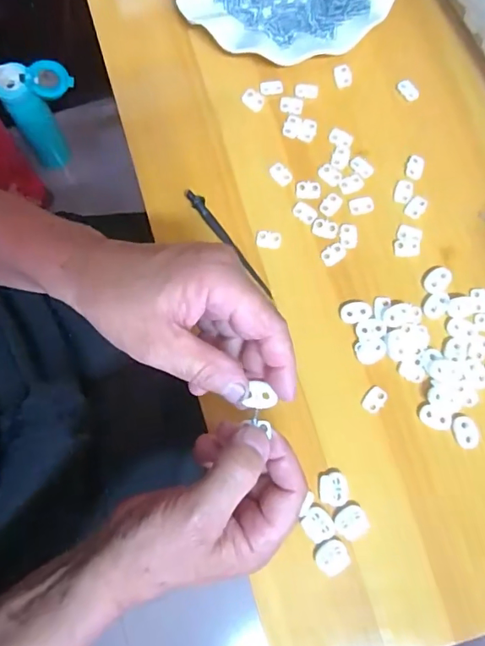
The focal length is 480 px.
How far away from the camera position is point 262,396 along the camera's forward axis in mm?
279

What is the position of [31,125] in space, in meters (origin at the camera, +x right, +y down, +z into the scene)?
(-0.345, -0.321, 0.785)

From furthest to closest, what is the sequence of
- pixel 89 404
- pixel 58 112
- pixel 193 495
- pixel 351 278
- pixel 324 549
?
pixel 58 112
pixel 89 404
pixel 351 278
pixel 324 549
pixel 193 495

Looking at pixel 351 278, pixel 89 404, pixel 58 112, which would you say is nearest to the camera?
pixel 351 278

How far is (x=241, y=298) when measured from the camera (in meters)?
0.250

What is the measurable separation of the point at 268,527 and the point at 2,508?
0.222 m

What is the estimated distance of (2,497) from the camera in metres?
0.365

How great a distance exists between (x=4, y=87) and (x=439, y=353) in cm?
73.9

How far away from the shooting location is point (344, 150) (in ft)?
1.303

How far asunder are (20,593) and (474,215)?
413 mm

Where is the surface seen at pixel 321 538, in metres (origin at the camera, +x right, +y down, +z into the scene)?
(0.054, 0.147, 0.328)

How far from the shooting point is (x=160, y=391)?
0.428 m

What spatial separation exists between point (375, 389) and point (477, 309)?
0.330ft

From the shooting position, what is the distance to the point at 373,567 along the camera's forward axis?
0.330 metres

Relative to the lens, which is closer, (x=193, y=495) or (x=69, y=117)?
(x=193, y=495)

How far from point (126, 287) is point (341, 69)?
287mm

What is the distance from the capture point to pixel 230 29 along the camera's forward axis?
399mm

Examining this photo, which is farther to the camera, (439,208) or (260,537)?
(439,208)

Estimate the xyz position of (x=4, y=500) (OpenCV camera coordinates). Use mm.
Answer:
(-185, 138, 364)

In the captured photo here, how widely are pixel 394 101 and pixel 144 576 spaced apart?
39.5 centimetres

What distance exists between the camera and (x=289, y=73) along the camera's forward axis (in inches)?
16.12

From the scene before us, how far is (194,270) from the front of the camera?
24.9 cm

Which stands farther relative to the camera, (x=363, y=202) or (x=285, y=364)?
(x=363, y=202)
